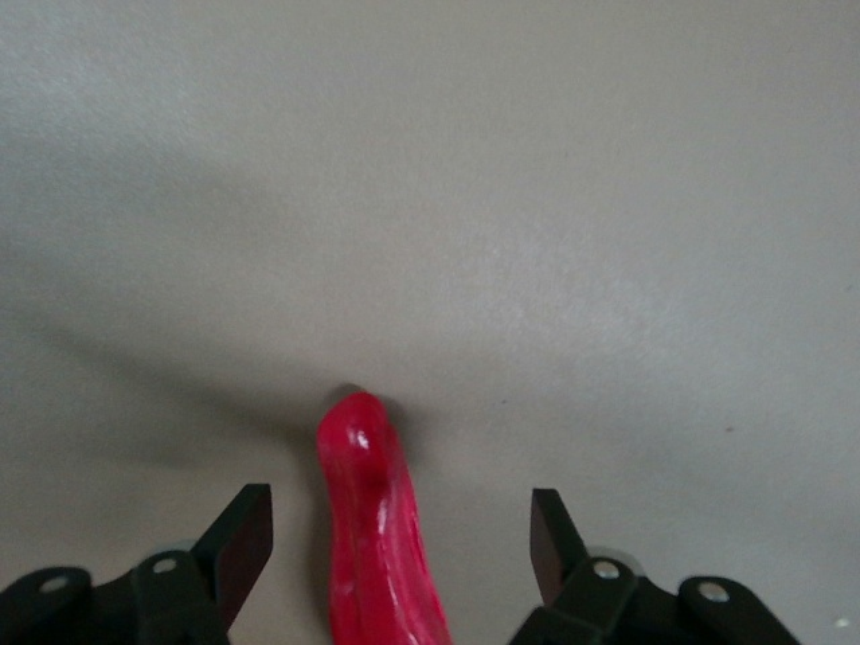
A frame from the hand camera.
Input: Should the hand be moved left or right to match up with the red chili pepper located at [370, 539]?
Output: left
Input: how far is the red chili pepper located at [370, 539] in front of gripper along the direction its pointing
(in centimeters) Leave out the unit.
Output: 0.9
